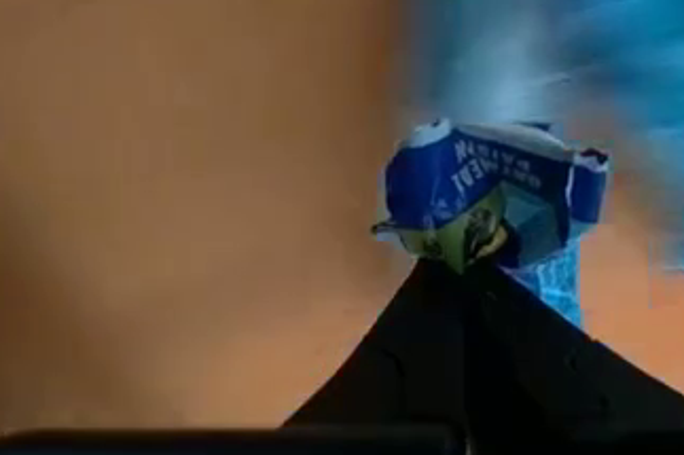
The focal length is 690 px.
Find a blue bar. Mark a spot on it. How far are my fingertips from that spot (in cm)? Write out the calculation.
Where the fingertips would meet: at (446, 275), depth ≈ 11.0 cm
Blue bar: at (494, 191), depth ≈ 10.2 cm
Ahead = object depth - fingertip depth = 10.2 - 11.0 = -0.8 cm
Right of the fingertips ≈ 0.6 cm
Down from the fingertips ≈ -1.4 cm
Total distance = √(ahead² + right² + down²) = √((-0.8)² + 0.6² + (-1.4)²) = 1.7 cm
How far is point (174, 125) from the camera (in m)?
0.15
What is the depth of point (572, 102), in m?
0.16
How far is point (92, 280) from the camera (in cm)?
15.9
